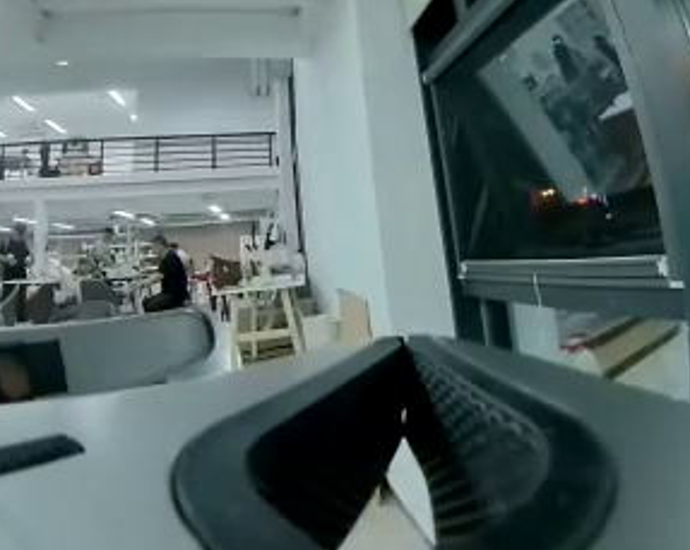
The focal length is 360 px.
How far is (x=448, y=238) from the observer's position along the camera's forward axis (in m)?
1.231

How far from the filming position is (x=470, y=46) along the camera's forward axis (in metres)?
0.896

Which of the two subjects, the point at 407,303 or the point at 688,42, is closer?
the point at 688,42

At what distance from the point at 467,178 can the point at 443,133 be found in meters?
0.192

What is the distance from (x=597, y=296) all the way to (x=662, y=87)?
453mm

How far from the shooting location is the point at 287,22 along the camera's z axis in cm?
202.7

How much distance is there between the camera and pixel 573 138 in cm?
66.5

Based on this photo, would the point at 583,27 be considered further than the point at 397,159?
No

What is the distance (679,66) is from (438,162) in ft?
2.913

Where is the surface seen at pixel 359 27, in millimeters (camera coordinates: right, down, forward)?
(25, -907, 1131)

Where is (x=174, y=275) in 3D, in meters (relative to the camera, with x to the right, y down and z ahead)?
(-1.875, 0.063, 3.996)

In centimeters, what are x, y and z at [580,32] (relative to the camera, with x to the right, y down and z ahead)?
(49.6, -49.3, 53.9)

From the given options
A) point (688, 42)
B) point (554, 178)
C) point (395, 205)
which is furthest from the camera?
point (395, 205)

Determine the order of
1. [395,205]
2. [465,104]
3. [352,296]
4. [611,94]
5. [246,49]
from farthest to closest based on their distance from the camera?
1. [246,49]
2. [352,296]
3. [395,205]
4. [465,104]
5. [611,94]

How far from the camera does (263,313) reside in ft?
8.121

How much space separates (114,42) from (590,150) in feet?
9.018

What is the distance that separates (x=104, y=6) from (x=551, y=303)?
9.230ft

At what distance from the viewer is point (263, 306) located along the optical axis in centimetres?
247.1

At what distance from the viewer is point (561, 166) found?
0.728 m

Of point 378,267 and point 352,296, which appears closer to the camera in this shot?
point 378,267

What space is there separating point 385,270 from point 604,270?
27.48 inches

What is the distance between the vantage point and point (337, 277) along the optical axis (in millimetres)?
2006

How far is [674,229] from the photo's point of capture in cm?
45.0
